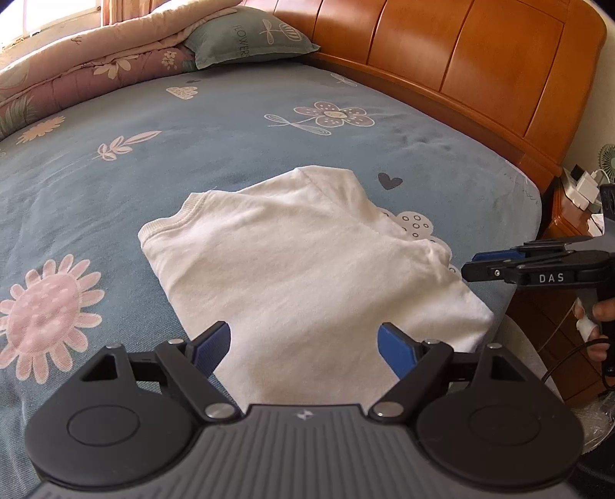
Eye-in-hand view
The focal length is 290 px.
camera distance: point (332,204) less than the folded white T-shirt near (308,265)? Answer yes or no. no
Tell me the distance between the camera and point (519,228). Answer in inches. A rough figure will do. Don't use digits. fifteen inches
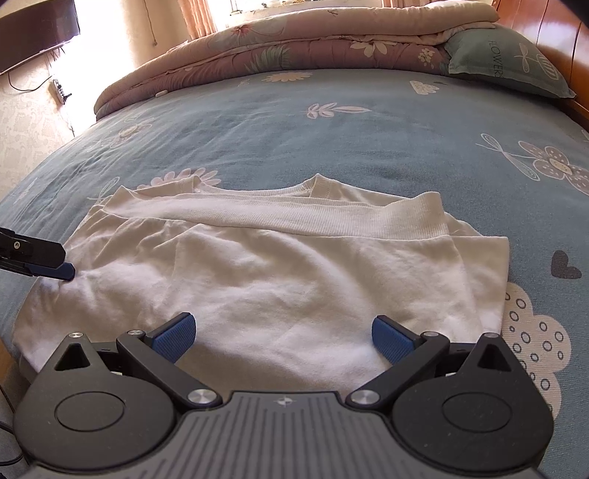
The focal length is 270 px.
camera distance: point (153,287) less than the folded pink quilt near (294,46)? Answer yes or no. yes
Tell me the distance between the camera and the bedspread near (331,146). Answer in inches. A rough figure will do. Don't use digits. thirteen inches
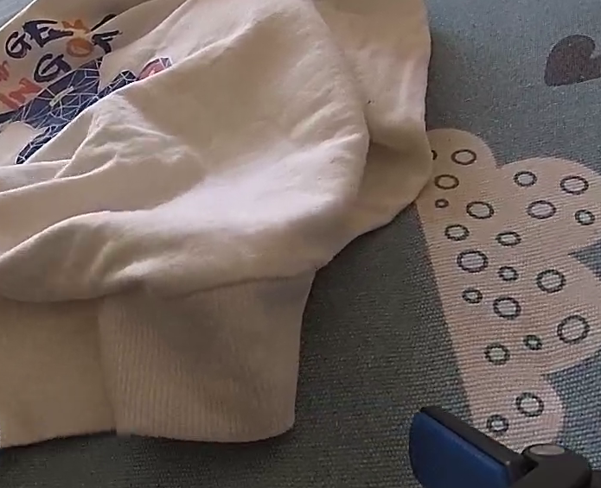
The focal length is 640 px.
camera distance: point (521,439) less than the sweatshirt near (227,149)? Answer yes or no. yes
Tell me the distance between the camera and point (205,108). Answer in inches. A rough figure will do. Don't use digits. ten inches
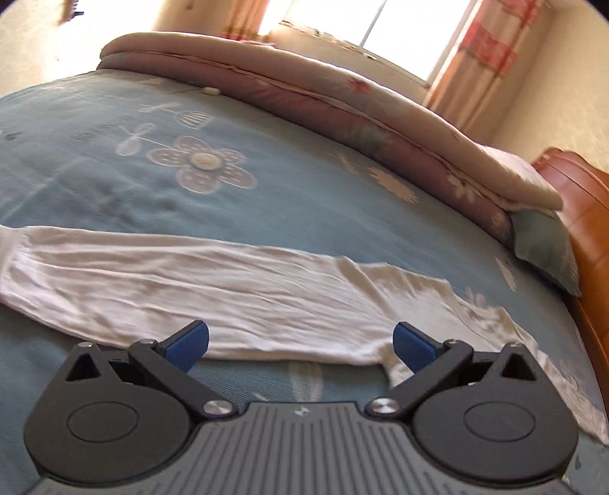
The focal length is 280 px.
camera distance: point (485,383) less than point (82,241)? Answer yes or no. yes
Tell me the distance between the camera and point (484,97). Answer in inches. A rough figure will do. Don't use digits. sixty-eight inches
